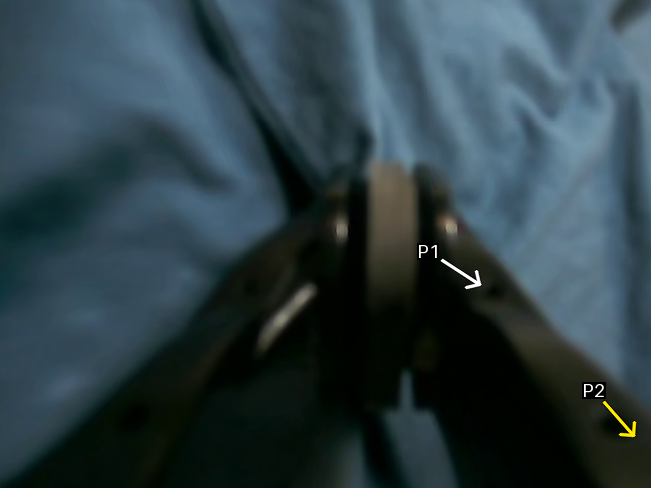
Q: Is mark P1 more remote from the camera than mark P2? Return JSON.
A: {"value": true}
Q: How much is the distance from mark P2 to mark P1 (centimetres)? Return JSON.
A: {"value_cm": 3.3}
